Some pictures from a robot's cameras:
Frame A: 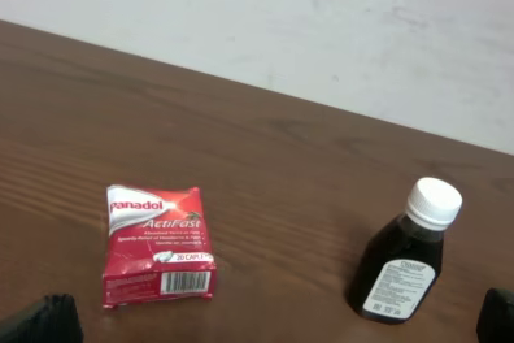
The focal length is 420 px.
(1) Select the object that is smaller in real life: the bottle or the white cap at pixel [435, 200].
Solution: The white cap
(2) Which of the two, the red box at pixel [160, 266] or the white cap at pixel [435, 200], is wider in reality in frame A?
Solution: The red box
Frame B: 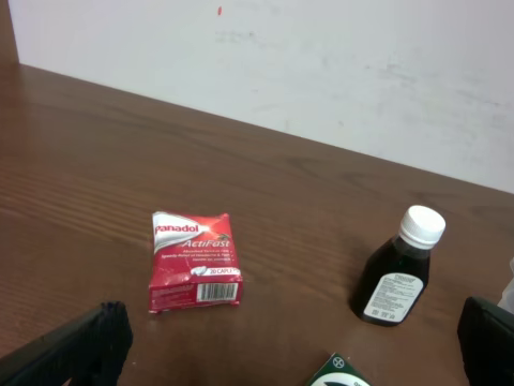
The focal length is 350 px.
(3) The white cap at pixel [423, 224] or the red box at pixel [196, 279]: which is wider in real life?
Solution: The red box
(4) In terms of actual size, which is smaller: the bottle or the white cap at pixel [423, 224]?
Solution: The white cap
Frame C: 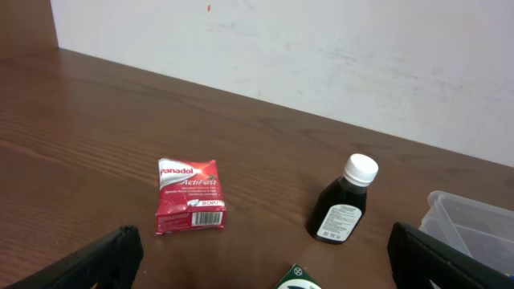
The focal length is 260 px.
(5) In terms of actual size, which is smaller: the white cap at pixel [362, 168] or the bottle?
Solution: The white cap
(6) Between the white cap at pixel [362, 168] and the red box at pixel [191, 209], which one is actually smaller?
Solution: The white cap
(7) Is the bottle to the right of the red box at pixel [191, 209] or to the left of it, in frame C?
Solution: Right
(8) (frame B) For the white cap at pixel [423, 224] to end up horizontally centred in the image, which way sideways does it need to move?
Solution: Left
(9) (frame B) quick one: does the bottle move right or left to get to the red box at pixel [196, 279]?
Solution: Left
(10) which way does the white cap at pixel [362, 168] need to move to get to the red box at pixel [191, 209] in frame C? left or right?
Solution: Left
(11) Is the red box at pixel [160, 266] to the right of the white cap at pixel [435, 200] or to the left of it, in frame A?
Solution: Left
